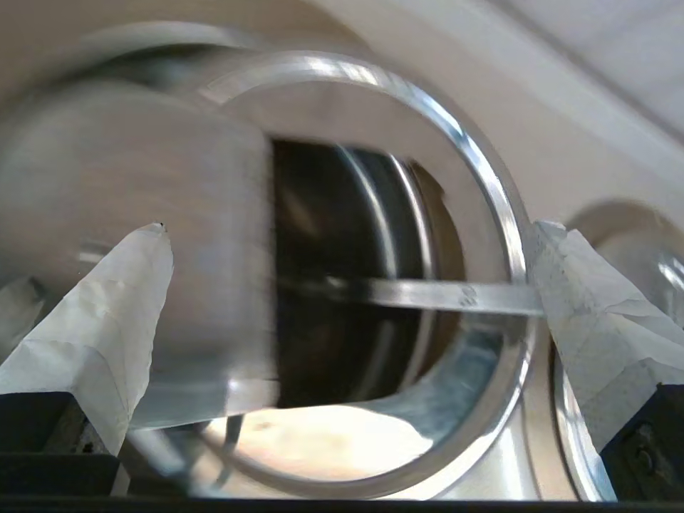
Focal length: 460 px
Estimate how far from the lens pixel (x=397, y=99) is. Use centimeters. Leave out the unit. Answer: 27.2
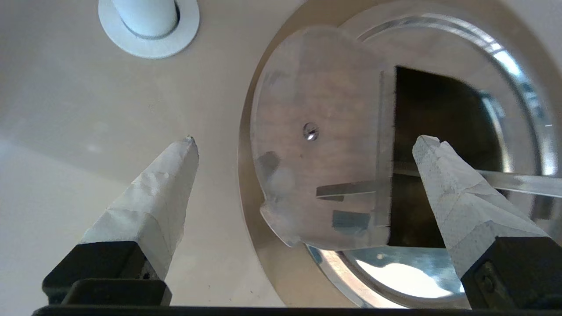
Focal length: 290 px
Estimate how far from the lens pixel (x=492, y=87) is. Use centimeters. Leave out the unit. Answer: 23.8
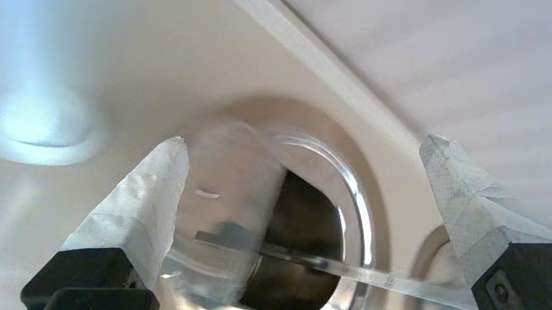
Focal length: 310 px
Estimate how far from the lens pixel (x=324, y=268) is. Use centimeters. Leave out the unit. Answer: 33.3
